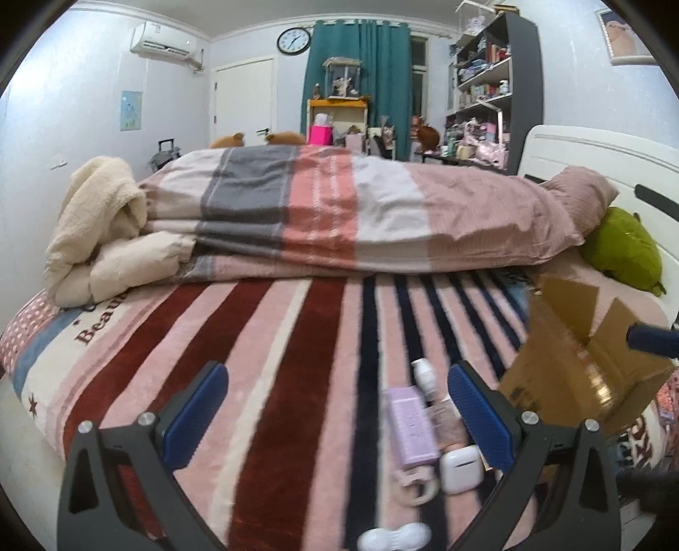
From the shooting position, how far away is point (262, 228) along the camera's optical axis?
1.709ft

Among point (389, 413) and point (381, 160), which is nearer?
point (389, 413)

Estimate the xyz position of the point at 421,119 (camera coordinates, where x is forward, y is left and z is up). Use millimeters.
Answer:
(2404, -938, 1896)

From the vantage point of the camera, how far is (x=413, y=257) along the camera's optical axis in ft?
1.775

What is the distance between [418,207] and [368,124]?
2.421m

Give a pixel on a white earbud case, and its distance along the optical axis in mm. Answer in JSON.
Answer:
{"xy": [461, 468], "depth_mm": 188}

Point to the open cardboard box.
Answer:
[581, 356]

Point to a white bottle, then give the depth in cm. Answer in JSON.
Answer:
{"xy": [425, 374], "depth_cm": 31.5}

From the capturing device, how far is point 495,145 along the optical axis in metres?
1.311

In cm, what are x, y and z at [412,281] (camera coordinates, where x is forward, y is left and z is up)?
(57.3, -16.7, 1.2)

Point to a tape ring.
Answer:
(418, 488)

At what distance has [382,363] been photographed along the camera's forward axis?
1.158 feet

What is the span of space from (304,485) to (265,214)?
0.492 meters

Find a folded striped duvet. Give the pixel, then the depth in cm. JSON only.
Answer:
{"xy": [339, 212], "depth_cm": 55.1}

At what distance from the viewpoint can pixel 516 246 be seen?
51.7 cm

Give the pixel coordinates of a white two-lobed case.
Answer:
[391, 540]

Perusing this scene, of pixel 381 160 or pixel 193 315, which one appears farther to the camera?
pixel 381 160

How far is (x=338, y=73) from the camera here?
6.630 ft

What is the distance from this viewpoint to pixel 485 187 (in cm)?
56.2

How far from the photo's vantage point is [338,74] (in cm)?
203.7

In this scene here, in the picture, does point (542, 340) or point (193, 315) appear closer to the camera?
point (542, 340)

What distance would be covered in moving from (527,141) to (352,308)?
1.527m

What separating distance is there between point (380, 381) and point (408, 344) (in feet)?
0.303
